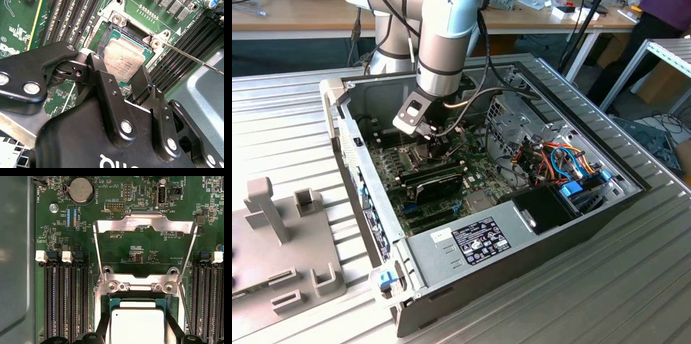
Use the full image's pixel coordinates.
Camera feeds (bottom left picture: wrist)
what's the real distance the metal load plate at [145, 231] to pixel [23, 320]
12.4 centimetres.
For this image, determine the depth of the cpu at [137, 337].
15.1 centimetres.
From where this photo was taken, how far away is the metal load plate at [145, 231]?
16.0 centimetres.
